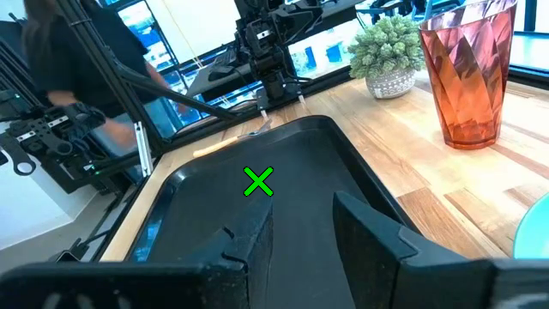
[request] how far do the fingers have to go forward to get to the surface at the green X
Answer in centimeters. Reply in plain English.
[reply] Approximately 32.9 cm.
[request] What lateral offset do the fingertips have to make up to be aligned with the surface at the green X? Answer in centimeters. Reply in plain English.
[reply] From here, 4.7 cm to the left.
